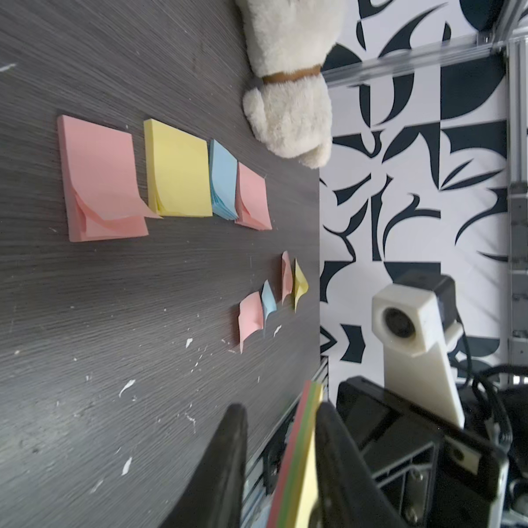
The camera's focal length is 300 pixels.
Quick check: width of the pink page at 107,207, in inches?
2.0

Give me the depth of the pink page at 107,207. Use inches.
7.8

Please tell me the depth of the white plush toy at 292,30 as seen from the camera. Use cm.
35.4

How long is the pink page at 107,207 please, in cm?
7.5

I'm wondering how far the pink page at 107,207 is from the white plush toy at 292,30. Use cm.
30.2

